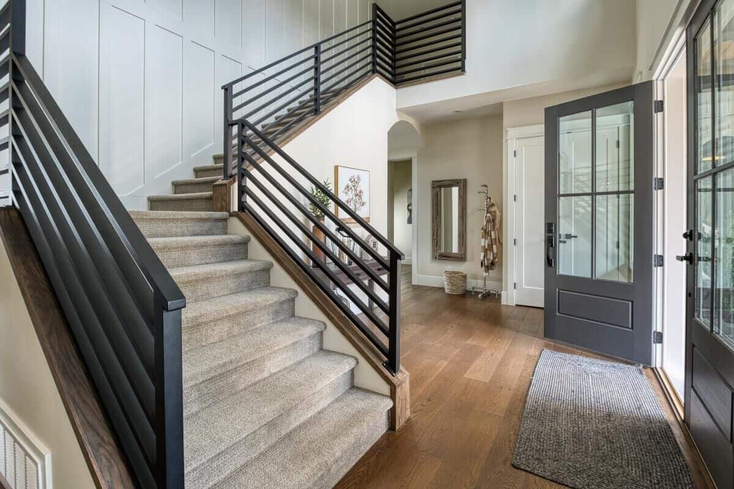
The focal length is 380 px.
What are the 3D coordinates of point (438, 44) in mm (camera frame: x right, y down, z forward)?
(1032, -2869, 5406)

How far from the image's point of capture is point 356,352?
2.13 metres

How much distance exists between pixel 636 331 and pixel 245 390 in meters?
2.93

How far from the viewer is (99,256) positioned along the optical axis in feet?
3.83

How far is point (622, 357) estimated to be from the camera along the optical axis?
3.04m

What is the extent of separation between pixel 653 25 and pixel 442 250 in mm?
3948

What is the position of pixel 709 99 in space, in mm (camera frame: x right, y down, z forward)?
(1566, -665, 1722)

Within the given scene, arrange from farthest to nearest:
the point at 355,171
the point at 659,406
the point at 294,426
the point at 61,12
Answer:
the point at 355,171, the point at 61,12, the point at 659,406, the point at 294,426

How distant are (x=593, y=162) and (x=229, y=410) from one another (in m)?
3.31

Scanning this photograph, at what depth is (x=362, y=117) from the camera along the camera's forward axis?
4383mm

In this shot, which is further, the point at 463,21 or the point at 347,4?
the point at 347,4

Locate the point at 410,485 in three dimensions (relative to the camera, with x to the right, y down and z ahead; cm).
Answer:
(18, 103, 161)

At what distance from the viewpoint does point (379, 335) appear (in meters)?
3.51

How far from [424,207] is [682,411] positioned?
4.51 meters

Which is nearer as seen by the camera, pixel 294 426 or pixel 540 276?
pixel 294 426

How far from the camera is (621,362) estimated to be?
300 centimetres

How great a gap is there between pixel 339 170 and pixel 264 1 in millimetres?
2327

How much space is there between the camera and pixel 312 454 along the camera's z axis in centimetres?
155

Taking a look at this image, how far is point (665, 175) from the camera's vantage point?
278cm

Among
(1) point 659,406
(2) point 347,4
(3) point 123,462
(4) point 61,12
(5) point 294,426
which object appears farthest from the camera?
(2) point 347,4

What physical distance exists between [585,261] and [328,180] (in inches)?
98.2

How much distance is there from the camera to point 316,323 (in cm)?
222

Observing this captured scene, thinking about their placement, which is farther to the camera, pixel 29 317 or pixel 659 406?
pixel 659 406
